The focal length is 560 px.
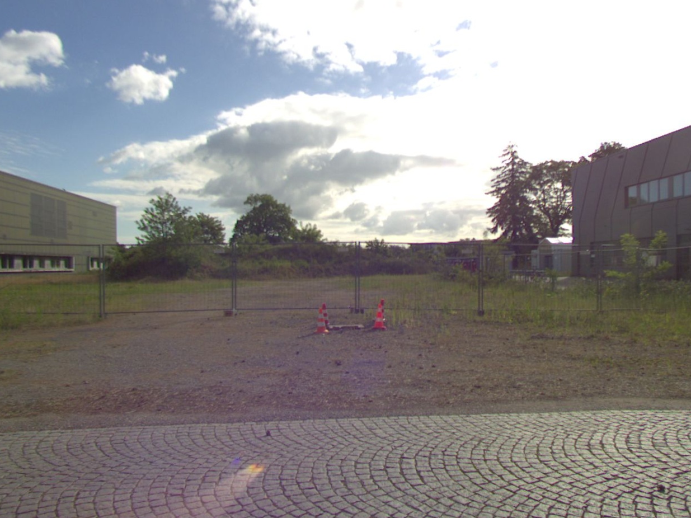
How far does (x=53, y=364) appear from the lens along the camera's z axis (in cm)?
858

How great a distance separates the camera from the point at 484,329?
39.8 feet

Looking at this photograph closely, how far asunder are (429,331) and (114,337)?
6.60 meters

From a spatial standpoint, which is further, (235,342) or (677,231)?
(677,231)

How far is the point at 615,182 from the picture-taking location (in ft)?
145

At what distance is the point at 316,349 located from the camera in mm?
9762

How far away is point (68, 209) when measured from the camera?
68.9 m

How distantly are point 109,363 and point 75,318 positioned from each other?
6.93 metres

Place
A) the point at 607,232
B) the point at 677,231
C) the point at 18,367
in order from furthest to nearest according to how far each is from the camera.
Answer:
1. the point at 607,232
2. the point at 677,231
3. the point at 18,367

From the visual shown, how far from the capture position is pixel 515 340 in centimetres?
1044

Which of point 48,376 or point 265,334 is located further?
point 265,334

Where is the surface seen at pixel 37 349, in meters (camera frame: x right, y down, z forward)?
(-5.59, 1.61, 10.35)

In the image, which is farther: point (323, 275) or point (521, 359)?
point (323, 275)

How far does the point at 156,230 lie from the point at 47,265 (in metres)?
20.0

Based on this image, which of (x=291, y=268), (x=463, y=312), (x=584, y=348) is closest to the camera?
(x=584, y=348)

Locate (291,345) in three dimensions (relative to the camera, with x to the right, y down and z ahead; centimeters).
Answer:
(-97, 153, 1017)

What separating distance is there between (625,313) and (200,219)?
71570 mm

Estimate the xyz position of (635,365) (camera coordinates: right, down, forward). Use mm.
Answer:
(4292, 1527, 8066)

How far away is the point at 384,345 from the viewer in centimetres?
1009

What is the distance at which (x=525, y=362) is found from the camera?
8.39 metres

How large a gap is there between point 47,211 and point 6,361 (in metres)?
61.6

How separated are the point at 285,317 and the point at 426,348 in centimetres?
623

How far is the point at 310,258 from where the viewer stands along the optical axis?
70434 millimetres
